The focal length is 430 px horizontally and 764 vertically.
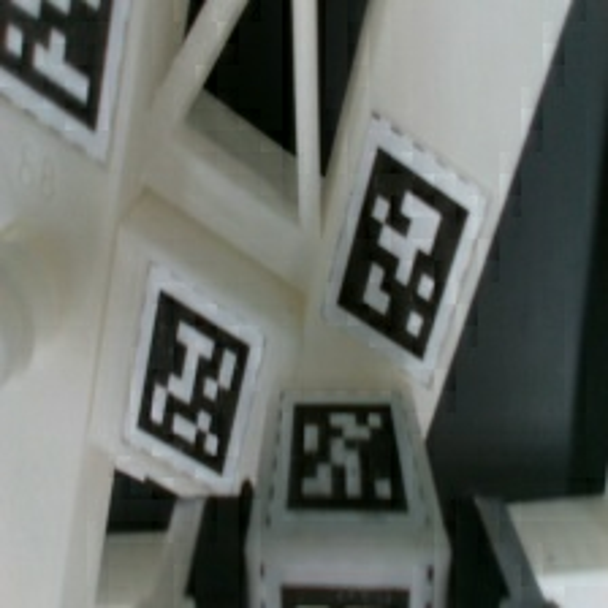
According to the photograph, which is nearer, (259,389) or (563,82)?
(259,389)

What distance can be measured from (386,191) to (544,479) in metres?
0.175

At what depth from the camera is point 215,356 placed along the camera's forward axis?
0.301ft

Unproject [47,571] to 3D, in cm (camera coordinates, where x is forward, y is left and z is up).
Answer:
(10.2, 6.2, -3.6)

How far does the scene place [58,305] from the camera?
0.285 feet

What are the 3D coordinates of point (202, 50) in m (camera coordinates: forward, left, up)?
(0.086, 0.021, 0.028)

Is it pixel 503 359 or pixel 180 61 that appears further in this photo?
pixel 503 359

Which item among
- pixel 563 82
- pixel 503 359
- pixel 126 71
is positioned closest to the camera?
pixel 126 71

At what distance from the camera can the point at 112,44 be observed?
0.078m

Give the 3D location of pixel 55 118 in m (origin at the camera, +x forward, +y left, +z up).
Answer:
(0.081, 0.048, 0.019)

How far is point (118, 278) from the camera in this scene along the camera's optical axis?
8.8cm

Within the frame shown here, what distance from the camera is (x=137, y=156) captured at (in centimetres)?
8.7

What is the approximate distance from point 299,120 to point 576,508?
0.195 metres

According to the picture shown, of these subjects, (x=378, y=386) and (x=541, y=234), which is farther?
(x=541, y=234)

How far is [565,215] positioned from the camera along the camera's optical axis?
0.184 meters

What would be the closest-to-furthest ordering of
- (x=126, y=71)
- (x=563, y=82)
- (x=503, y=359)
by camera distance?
(x=126, y=71) < (x=563, y=82) < (x=503, y=359)

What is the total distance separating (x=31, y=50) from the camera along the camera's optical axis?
7.9 cm

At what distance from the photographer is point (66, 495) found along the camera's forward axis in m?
0.098

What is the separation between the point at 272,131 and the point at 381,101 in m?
0.099

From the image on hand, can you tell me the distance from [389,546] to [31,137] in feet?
0.253

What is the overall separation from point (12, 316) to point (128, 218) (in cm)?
2.2

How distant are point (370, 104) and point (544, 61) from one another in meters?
0.031

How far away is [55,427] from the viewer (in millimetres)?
94
